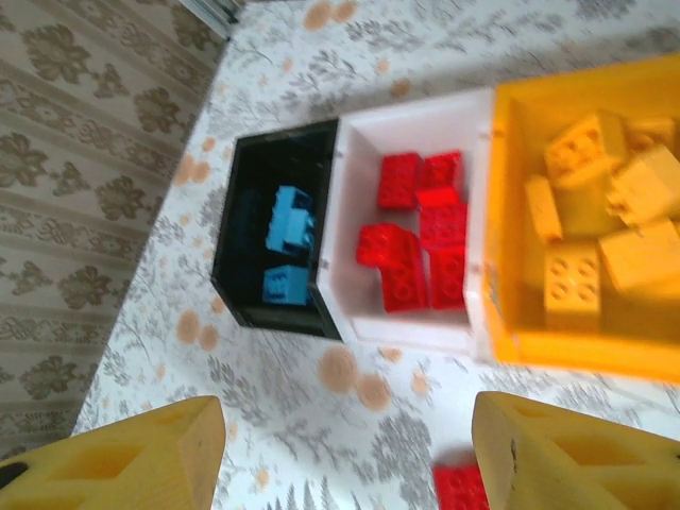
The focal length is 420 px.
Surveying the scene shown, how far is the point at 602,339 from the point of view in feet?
0.79

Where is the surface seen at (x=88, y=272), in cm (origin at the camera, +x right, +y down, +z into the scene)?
(-37.4, 2.6, 60.4)

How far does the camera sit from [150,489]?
0.202 feet

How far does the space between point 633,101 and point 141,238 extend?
2.105 ft

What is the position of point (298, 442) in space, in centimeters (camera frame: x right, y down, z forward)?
(-4.2, 17.4, 38.3)

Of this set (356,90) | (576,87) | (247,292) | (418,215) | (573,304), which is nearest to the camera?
(576,87)

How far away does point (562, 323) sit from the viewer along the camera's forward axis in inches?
10.68

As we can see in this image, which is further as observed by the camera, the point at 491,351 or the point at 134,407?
the point at 134,407

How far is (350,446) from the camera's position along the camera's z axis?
355 mm

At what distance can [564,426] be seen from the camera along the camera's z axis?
72 mm

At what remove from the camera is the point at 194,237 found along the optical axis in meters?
0.53

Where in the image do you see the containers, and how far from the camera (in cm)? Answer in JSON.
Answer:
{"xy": [414, 109], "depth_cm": 30.3}

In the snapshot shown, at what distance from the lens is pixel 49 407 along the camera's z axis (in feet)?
2.02

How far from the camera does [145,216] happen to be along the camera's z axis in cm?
64.7

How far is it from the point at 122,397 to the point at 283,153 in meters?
0.39

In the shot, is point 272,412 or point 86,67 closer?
point 272,412

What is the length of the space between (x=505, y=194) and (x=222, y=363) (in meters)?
0.34

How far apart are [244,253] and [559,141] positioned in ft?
0.93
